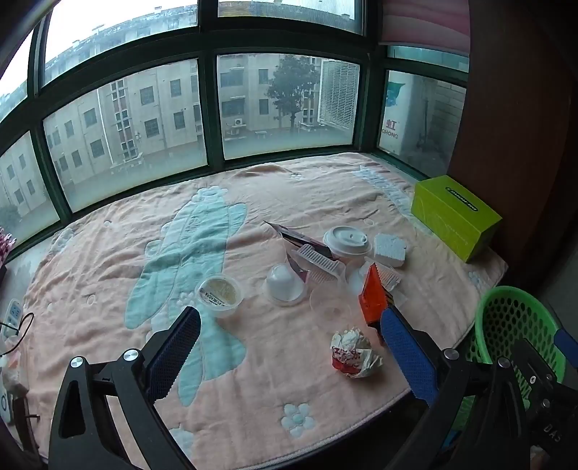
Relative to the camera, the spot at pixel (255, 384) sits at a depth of 22.8 centimetres.
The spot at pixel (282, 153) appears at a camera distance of 76.9 centimetres.
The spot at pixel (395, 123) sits 91.6 centimetres from the camera.
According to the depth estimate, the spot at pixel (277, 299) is 32.7 centimetres from the camera.
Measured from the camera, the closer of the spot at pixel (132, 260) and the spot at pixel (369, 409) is the spot at pixel (369, 409).
